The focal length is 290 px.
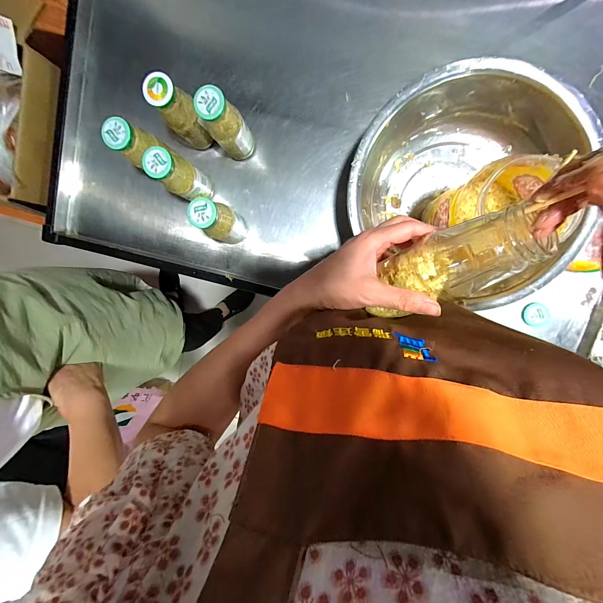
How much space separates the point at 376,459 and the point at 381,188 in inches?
21.97

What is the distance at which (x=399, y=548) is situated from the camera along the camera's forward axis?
0.112 meters

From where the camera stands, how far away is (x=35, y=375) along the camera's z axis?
458mm

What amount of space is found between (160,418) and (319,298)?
0.206m

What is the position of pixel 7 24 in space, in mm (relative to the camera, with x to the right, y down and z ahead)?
(-549, -517, 538)

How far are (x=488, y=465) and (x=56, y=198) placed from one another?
87.0cm

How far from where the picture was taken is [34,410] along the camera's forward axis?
460 mm

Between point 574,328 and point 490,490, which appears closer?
point 490,490

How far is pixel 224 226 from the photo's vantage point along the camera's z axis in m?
0.515

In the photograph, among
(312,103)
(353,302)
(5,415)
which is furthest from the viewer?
(312,103)

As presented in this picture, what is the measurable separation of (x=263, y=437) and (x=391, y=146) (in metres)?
0.577

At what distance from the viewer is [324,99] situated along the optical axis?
0.582 m

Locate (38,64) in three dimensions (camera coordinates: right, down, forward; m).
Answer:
(-0.518, -0.468, 0.569)

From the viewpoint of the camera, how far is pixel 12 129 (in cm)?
61.0

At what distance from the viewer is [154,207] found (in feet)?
2.122

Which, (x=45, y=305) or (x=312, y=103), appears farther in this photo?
(x=312, y=103)

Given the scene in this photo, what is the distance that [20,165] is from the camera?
601mm

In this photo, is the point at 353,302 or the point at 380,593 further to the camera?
the point at 353,302

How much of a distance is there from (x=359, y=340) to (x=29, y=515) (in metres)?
0.419

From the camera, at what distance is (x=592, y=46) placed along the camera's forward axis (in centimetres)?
51.6

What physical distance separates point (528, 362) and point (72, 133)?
88.8cm

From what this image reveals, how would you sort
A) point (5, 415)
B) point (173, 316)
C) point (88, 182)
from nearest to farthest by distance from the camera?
point (5, 415) < point (88, 182) < point (173, 316)

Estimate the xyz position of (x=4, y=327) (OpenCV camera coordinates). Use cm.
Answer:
(-44.5, 3.9, 43.3)
